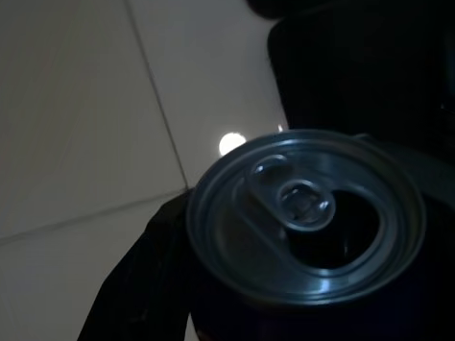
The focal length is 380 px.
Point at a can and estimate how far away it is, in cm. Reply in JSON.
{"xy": [306, 219], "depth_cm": 7.8}
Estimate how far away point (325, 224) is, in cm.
7.7
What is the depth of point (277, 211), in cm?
7.7
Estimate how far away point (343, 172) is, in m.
0.086
